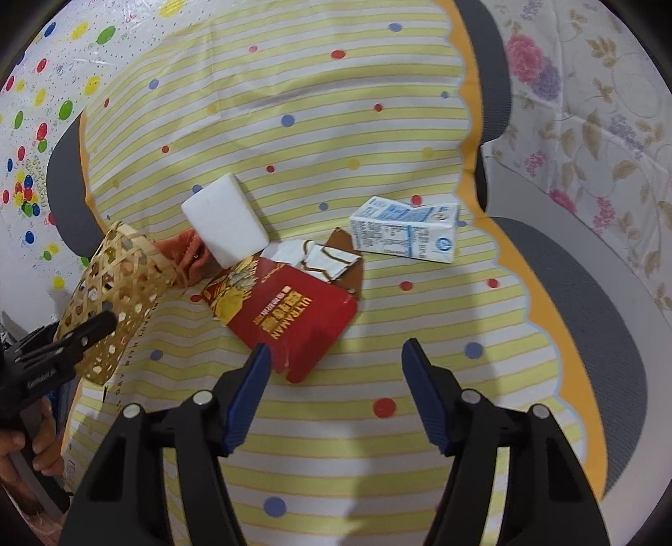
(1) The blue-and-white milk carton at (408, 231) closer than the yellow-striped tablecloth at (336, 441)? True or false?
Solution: false
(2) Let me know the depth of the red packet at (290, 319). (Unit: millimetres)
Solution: approximately 197 mm
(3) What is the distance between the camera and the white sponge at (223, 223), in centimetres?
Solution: approximately 27.2 cm
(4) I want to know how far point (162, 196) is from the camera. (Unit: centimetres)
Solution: approximately 27.1 cm
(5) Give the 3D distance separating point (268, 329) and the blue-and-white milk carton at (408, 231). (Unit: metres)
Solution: approximately 0.151 m
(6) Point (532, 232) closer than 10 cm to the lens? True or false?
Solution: false
